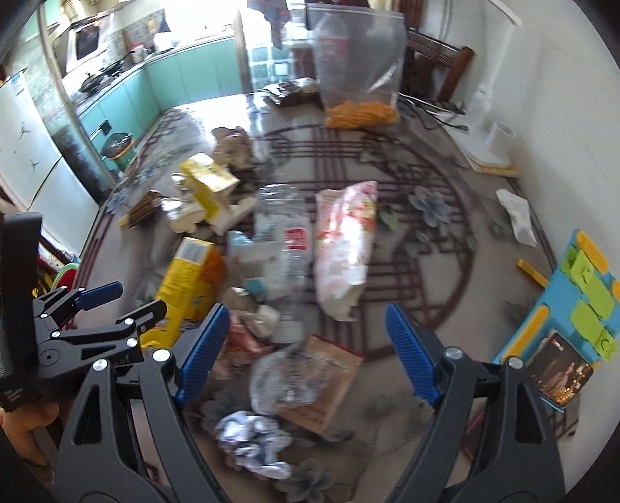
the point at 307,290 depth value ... 263 mm
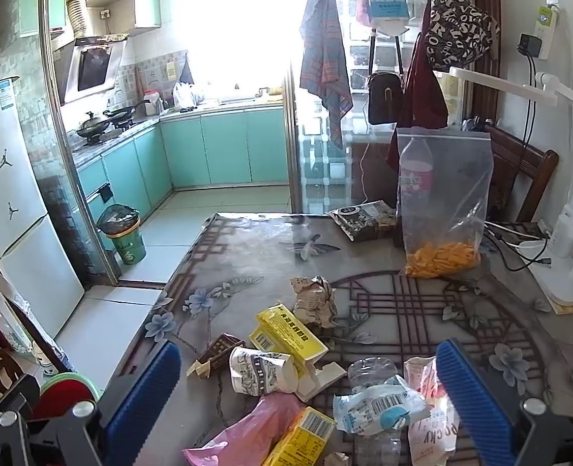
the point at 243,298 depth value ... 540 mm
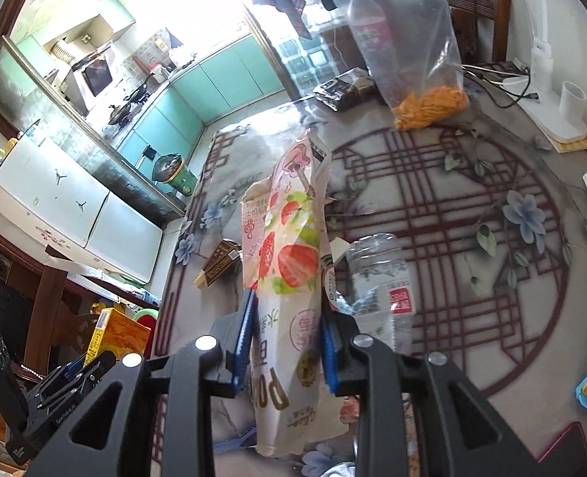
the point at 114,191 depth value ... 1639 mm
